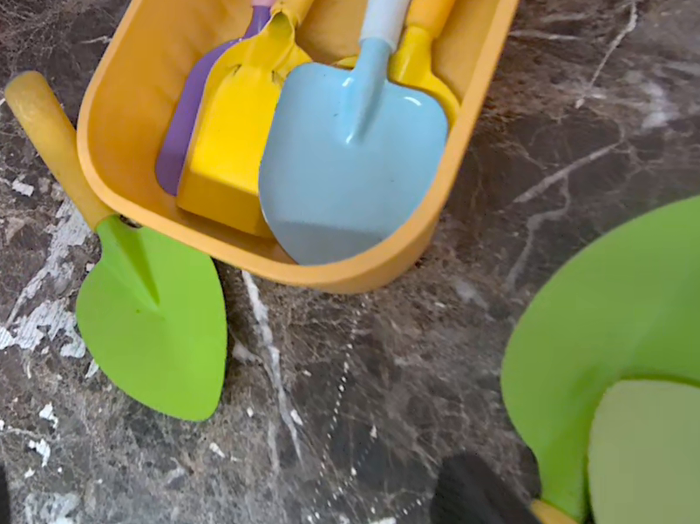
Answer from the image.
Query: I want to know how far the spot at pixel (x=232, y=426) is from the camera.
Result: Somewhere near 26.1 centimeters.
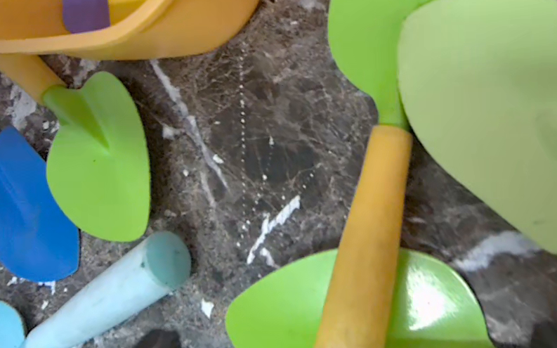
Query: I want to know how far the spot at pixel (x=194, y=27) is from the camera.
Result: Somewhere near 20.2 centimeters.
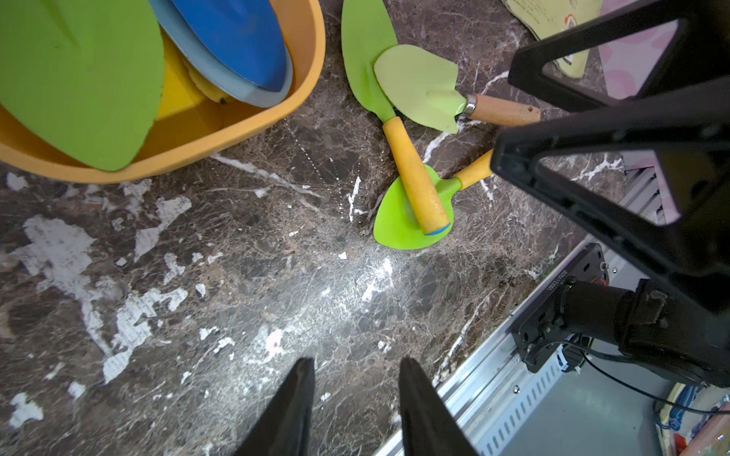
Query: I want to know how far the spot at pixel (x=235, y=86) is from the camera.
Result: Somewhere near 15.0 centimeters.
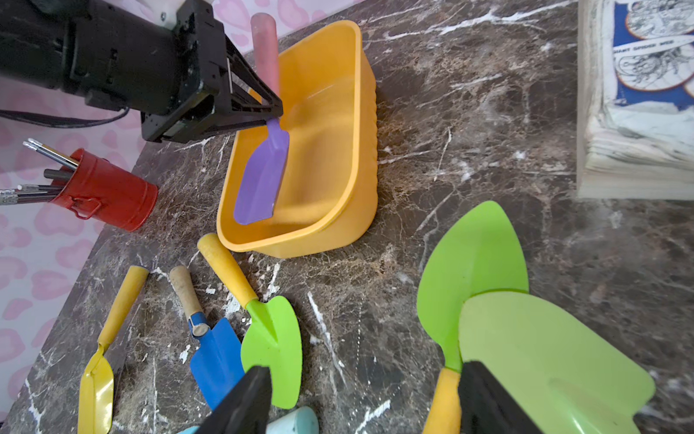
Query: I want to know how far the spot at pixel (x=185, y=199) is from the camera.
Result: Somewhere near 49.3 centimeters.
